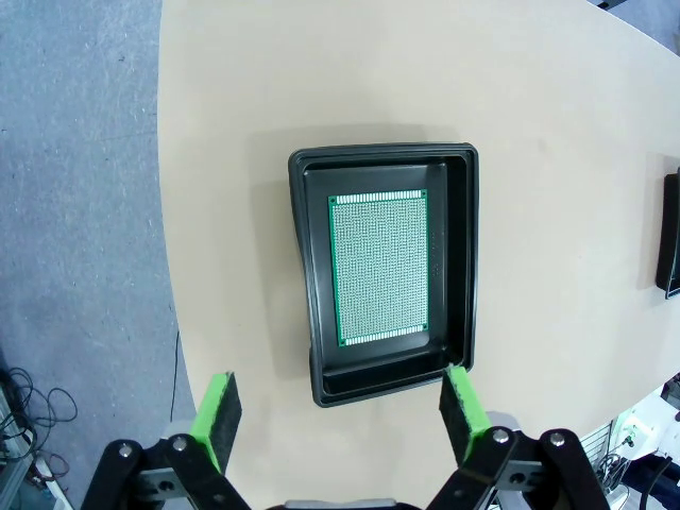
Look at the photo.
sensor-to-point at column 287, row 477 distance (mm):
322
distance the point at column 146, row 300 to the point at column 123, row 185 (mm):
362
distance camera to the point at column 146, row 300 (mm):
1095
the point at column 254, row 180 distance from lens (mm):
259
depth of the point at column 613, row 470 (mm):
755
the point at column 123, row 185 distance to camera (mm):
1005
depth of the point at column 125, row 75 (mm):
928
